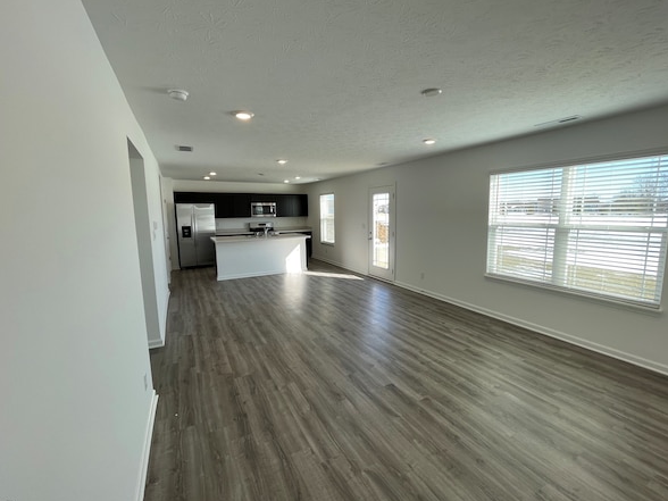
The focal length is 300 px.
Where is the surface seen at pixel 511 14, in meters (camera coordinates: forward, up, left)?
(1.35, 1.09, -0.83)

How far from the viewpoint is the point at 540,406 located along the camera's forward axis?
2301 millimetres

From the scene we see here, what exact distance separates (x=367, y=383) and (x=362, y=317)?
162 centimetres

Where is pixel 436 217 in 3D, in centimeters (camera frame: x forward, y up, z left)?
(497, 55, -174)

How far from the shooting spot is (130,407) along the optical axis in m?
1.65

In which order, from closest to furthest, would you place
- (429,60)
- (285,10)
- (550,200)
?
(285,10), (429,60), (550,200)

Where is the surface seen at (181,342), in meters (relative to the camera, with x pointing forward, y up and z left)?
(3.62, -1.08, 1.79)

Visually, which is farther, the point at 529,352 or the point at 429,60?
the point at 529,352

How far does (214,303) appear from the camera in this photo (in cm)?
509

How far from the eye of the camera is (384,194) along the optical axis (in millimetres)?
6244

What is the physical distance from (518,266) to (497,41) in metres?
3.05

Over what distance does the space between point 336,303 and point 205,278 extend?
353 centimetres

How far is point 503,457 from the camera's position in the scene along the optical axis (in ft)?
6.04

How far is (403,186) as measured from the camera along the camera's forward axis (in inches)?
223

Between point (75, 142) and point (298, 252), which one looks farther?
point (298, 252)

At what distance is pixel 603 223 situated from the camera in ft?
9.79

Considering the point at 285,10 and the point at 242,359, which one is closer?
the point at 285,10

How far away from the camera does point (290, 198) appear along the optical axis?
31.2 ft

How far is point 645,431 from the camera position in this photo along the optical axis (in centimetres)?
201

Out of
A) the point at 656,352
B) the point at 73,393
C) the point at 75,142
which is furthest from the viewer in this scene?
the point at 656,352

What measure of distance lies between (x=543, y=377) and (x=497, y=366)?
0.38m

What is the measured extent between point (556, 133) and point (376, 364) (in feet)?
10.5

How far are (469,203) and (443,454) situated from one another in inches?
136
